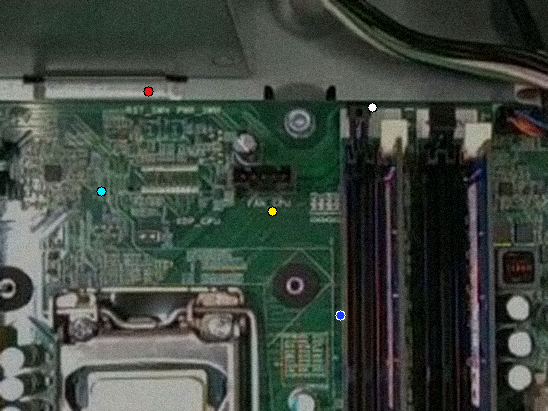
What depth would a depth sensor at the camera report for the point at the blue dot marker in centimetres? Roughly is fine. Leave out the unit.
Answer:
21
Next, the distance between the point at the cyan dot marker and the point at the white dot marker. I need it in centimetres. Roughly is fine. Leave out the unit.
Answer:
8
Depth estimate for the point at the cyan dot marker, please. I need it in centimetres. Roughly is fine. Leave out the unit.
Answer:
21
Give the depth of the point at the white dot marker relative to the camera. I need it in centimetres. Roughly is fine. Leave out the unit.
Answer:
21
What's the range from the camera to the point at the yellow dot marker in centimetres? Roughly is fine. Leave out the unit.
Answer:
21
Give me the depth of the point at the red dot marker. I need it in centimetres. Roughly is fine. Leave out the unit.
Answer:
23
